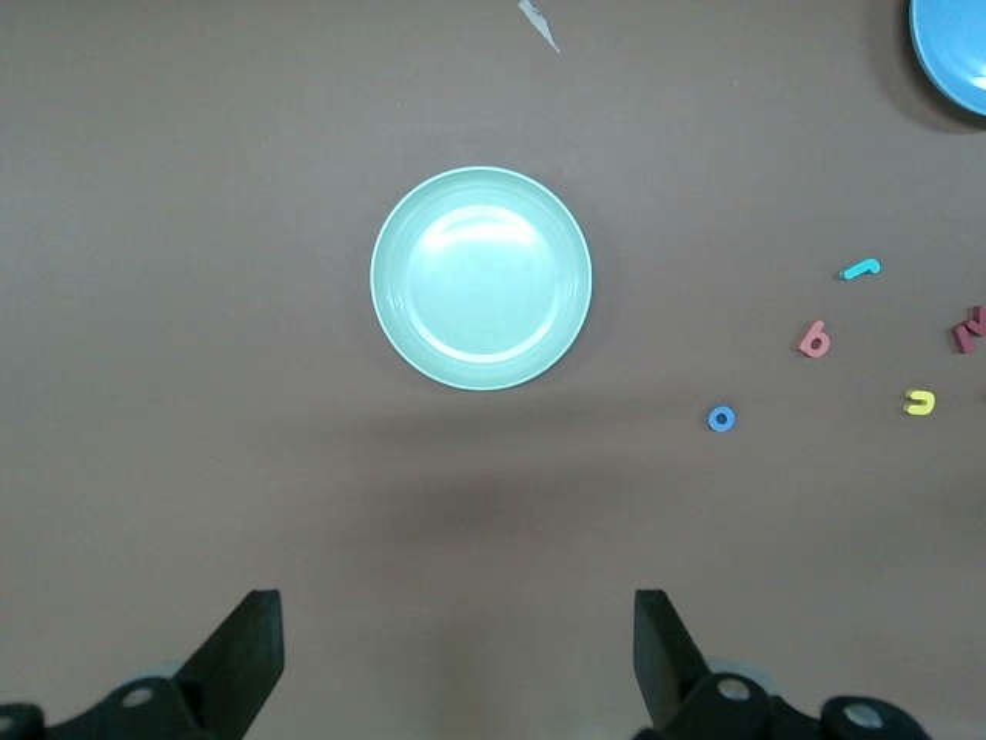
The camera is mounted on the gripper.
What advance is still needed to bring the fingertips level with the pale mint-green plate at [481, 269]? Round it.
39 centimeters
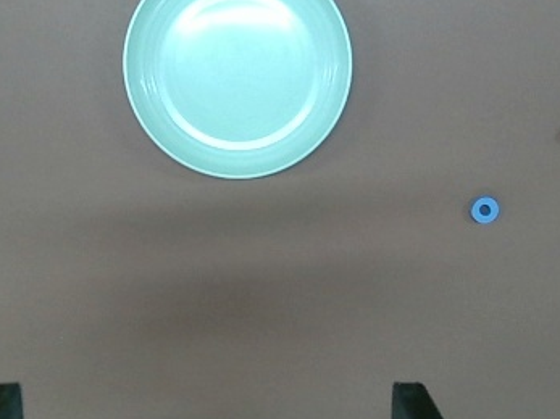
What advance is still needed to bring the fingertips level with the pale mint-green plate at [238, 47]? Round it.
40 centimeters
